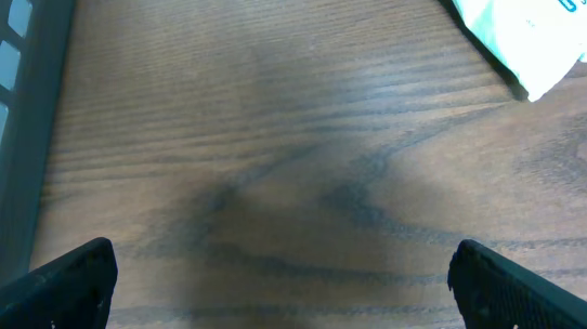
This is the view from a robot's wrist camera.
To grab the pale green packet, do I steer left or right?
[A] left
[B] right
B
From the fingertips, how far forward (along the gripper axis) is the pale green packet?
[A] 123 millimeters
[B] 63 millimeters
A
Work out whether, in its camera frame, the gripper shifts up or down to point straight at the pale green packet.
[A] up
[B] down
A
